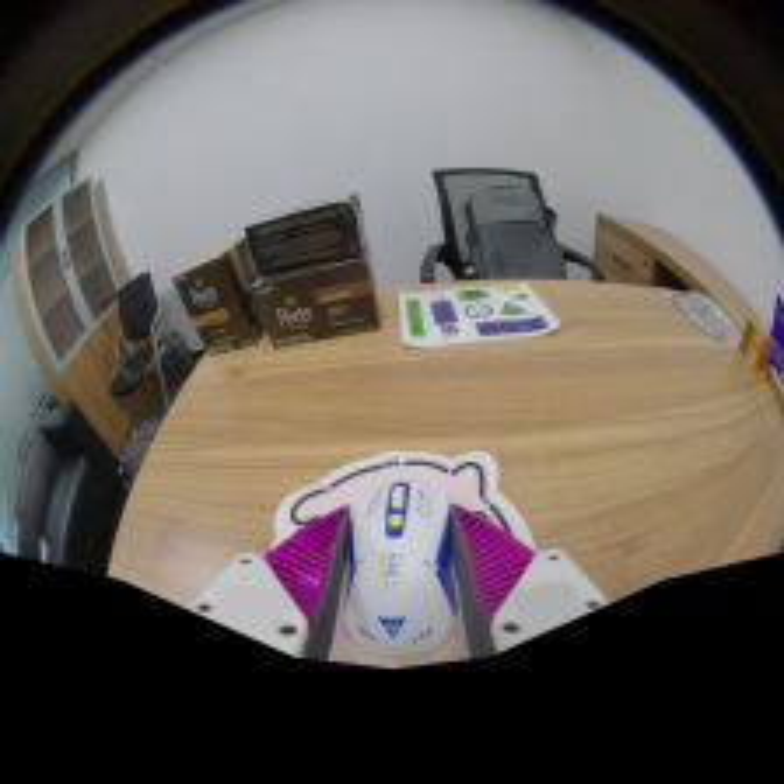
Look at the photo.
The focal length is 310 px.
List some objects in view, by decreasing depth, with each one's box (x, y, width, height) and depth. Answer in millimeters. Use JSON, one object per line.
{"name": "black chair", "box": [420, 168, 186, 116], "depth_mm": 862}
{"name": "wooden drawer cabinet", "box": [595, 224, 59, 63], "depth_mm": 844}
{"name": "white sticker sheet", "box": [399, 284, 161, 62], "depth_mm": 387}
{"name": "brown cardboard box", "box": [172, 245, 90, 109], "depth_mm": 364}
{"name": "brown cardboard box", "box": [182, 238, 77, 60], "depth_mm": 360}
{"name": "brown cardboard box", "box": [256, 256, 122, 90], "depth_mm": 360}

